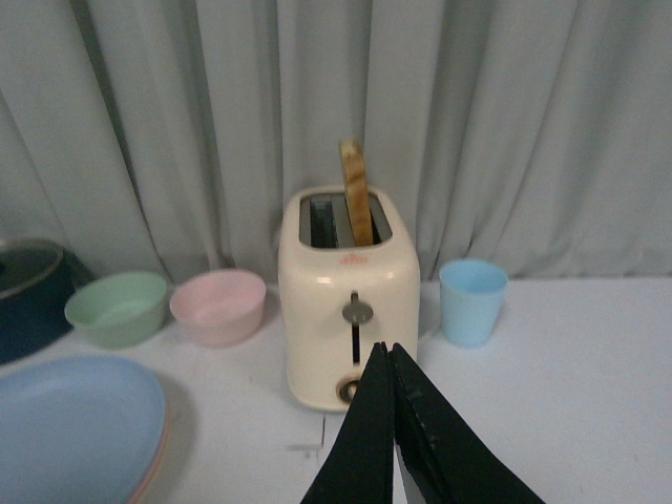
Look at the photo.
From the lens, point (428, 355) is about 48.2 centimetres away.
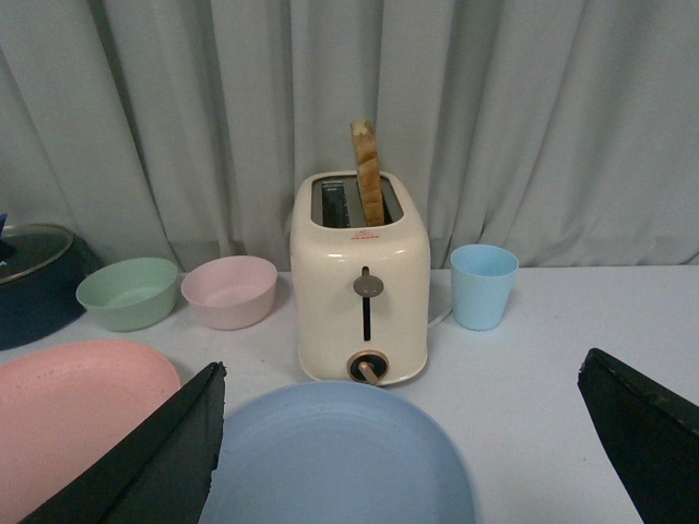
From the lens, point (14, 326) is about 49.3 centimetres away.
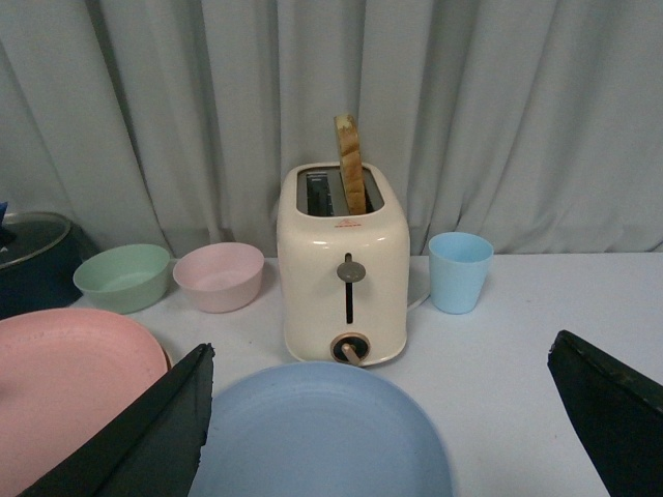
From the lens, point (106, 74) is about 48.3 centimetres away.
